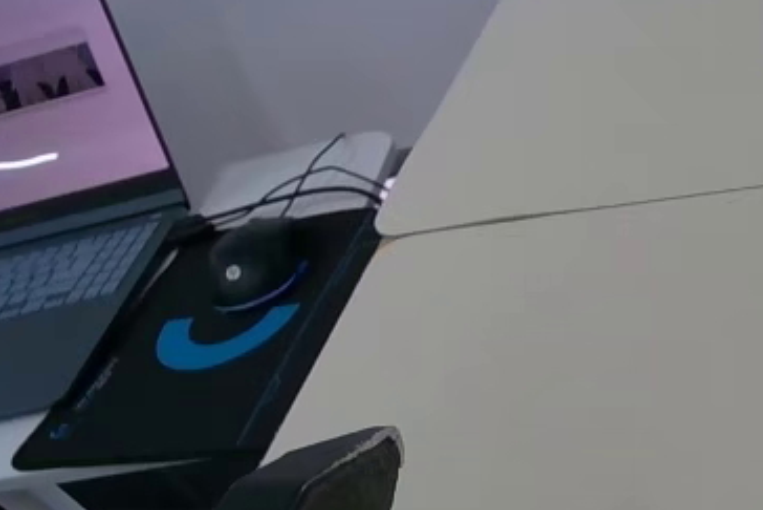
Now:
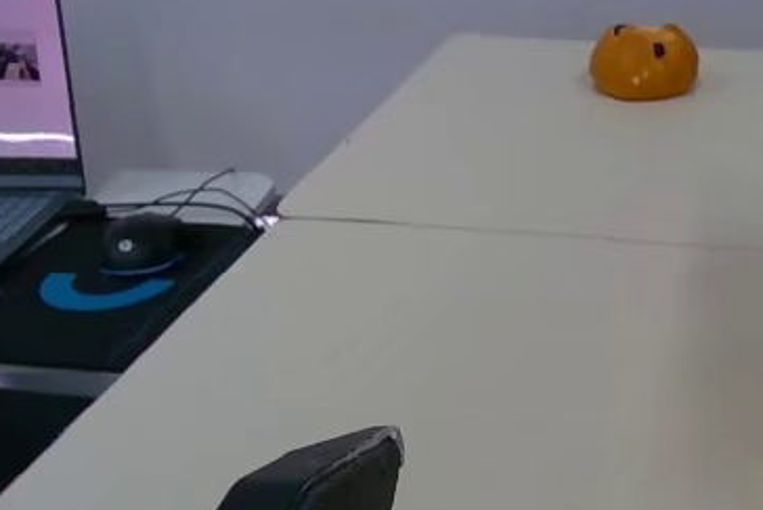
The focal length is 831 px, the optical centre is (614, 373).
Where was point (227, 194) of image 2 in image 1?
[340, 170]
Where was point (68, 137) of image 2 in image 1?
[153, 144]
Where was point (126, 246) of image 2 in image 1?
[234, 273]
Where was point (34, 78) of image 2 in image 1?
[98, 83]
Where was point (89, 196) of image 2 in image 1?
[194, 210]
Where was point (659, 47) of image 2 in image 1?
out of view
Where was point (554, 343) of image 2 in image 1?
out of view
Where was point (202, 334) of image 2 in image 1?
out of view
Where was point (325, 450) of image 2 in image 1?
on the gripper
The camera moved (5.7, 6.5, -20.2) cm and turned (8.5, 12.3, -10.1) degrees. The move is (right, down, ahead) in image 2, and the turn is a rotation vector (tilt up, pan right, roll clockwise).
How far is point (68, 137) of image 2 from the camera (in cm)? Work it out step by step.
Same point in image 1: (153, 144)
Lens distortion: too large to triangulate
Depth ≈ 76.9 cm
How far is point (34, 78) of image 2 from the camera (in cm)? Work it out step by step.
Same point in image 1: (98, 83)
Lens distortion: too large to triangulate
Depth ≈ 75.8 cm
